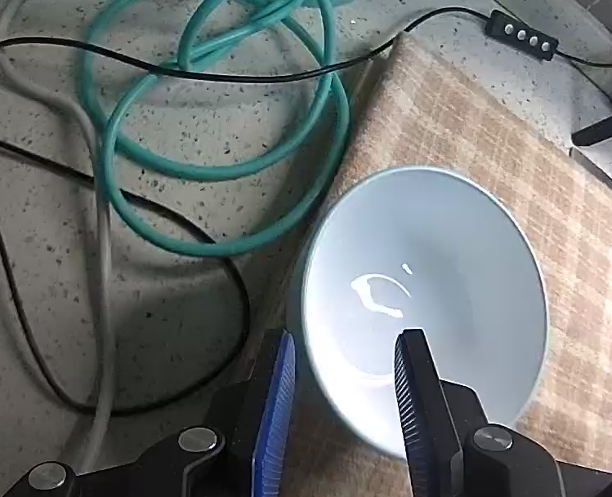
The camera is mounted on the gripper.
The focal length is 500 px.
What's the straight distance from the point at (379, 484) over to the point at (247, 428)? Measure in mm.

152 mm.

Tell which is farther away: the point at (379, 484) or the point at (247, 428).

The point at (379, 484).

Estimate the camera's range to the point at (199, 213). Measure in mm.

244 mm.

Say whether the point at (529, 248) is located less than 400 mm from the camera that shot this. Reply YES or NO.

YES.

Tell me the distance from the camera to the point at (81, 75). Measure in mm.

232 mm.

The point at (559, 16): less than 300 mm from camera? Reply YES or NO.

NO.

Roughly how far is the point at (559, 16) from the point at (529, 248) in the actual scene? Measure in mm.

282 mm.

